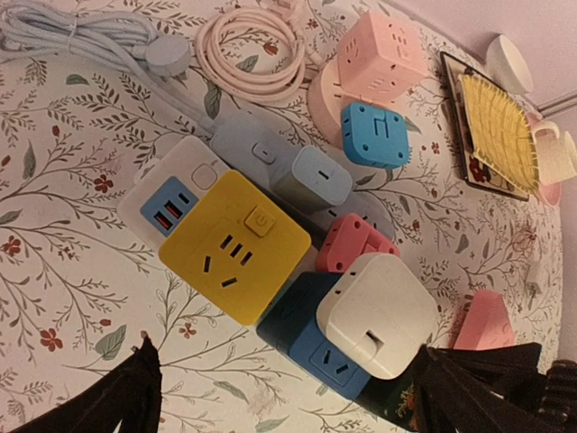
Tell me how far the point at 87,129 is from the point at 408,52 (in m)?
0.274

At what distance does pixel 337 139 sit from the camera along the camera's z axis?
0.271 m

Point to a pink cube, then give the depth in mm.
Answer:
(383, 54), 214 mm

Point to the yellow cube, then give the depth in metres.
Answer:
(236,244), 0.148 metres

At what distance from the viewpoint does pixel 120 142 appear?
21.2cm

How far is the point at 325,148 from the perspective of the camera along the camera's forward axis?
282 mm

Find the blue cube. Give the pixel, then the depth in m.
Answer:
(302, 336), 0.153 m

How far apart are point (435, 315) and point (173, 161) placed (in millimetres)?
197

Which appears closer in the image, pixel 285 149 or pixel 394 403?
pixel 394 403

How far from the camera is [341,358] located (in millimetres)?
159

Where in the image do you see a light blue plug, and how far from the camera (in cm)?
(374, 135), 25.0 cm

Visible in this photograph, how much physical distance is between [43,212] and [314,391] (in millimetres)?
267

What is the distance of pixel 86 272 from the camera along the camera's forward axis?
0.189 meters

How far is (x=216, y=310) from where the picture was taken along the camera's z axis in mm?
223

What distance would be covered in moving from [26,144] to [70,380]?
186mm

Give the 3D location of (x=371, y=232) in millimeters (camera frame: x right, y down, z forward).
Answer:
(67, 16, 234)

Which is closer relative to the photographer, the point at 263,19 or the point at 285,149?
the point at 285,149

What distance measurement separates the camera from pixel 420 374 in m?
0.087

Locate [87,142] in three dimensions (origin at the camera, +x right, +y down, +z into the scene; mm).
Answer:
(-155, -55, 202)

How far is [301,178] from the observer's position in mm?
189

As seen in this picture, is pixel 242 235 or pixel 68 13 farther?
pixel 68 13
